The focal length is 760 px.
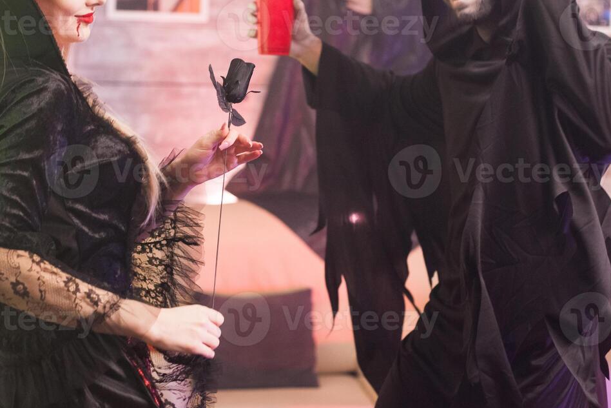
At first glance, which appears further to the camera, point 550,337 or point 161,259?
point 550,337

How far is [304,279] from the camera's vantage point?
2933 millimetres

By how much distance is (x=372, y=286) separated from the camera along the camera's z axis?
226 cm

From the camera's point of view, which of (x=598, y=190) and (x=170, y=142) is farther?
(x=170, y=142)

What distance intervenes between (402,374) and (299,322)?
2.67 ft

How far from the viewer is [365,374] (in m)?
2.34

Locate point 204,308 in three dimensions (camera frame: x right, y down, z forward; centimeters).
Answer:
(-18, 19, 137)

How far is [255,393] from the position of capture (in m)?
2.68

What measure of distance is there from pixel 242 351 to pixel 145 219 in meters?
1.41

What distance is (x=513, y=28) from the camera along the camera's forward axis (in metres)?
1.88

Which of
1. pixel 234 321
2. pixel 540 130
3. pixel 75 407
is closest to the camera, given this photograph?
pixel 75 407

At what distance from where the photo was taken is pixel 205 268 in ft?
9.11

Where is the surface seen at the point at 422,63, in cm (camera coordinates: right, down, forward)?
(46, -56, 303)

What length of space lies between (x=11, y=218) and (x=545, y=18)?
1192mm

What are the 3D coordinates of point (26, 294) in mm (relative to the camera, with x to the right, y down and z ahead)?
(-449, 145, 1221)

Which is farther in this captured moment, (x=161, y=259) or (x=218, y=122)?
(x=218, y=122)

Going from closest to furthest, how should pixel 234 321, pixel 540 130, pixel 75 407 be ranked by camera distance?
pixel 75 407 < pixel 540 130 < pixel 234 321

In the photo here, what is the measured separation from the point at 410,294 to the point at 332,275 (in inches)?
9.1

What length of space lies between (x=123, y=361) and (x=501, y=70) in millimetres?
1109

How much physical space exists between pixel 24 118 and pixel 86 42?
1774 millimetres

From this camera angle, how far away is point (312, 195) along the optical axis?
9.97 ft

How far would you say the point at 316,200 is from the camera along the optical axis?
3.03 metres

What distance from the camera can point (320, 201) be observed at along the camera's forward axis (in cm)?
229
